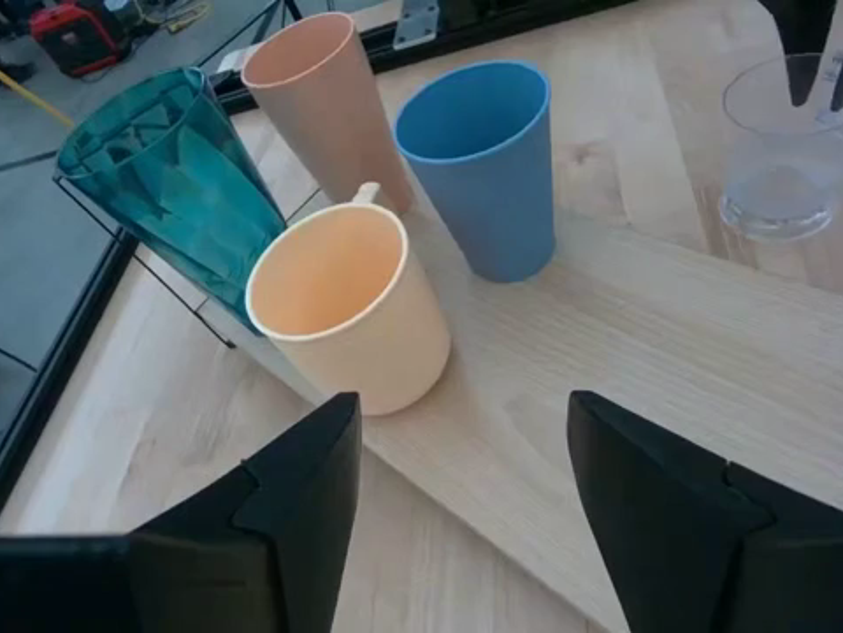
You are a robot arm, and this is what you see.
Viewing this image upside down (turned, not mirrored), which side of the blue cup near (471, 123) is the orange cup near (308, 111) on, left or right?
right
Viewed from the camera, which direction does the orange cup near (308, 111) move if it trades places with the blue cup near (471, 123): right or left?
right
